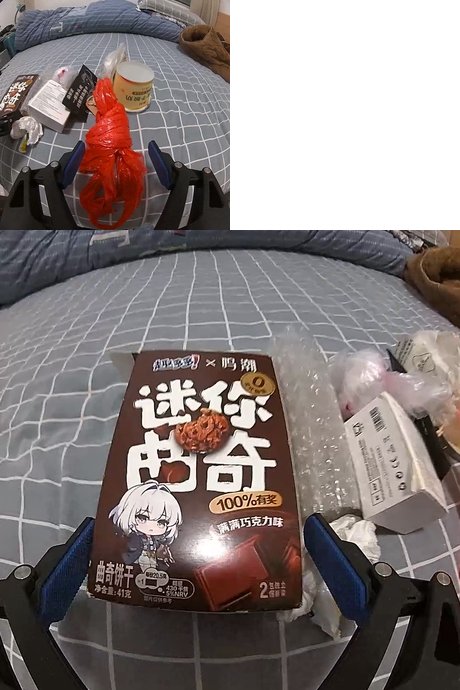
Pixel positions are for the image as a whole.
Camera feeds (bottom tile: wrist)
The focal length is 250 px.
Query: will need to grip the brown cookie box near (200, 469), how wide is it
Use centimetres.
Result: I'd say 8.1 cm.
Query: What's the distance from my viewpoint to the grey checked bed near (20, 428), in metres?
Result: Somewhere near 0.207 m.
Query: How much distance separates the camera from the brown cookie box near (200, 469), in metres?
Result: Estimated at 0.103 m.
